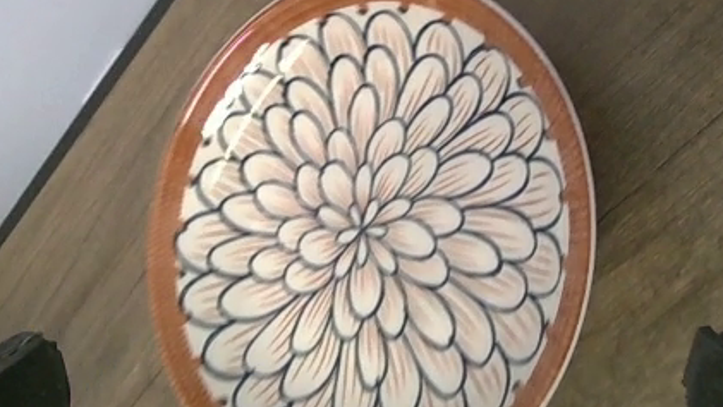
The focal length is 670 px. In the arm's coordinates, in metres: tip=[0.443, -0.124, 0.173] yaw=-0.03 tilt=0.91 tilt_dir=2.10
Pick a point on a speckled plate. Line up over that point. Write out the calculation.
Speckled plate: pixel (373, 225)
Spot straight below the gripper: (644, 355)
Error right in the image ≈ -0.099 m
Error up in the image ≈ 0.050 m
Image right, in the arm's axes = (cos(yaw), sin(yaw)) = (cos(-0.03), sin(-0.03)) = (1.000, -0.030)
Image up, in the arm's axes = (-sin(yaw), cos(yaw)) = (0.030, 1.000)
Move = error right × image right + error up × image up = -0.099 × (1.000, -0.030) + 0.050 × (0.030, 1.000) = (-0.098, 0.053) m
Goal = tip + move = (0.443, -0.124) + (-0.098, 0.053) = (0.345, -0.071) m
Distance to move = √((-0.098)² + 0.053²) = 0.111 m
Lined up before moving (within 0.02 m)? 0.111 ≥ 0.02, so no
